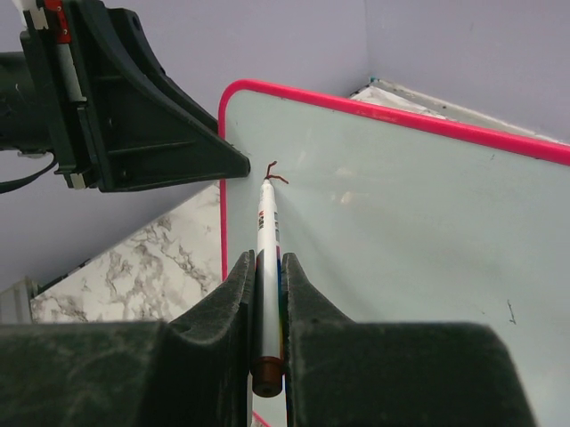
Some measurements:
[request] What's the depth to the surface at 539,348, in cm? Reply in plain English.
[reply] The distance between the lens and the surface at 539,348 is 14.7 cm.
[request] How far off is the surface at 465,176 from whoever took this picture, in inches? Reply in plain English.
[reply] The surface at 465,176 lies at roughly 5.6 in from the camera.
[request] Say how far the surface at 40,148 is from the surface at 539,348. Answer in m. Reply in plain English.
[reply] distance from the surface at 40,148 to the surface at 539,348 is roughly 0.283 m
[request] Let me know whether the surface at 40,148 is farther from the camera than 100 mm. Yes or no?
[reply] yes
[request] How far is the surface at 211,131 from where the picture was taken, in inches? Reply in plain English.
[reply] In camera coordinates, the surface at 211,131 has a depth of 8.3 in.
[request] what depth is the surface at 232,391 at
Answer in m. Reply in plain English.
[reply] The distance from the camera to the surface at 232,391 is 0.068 m.
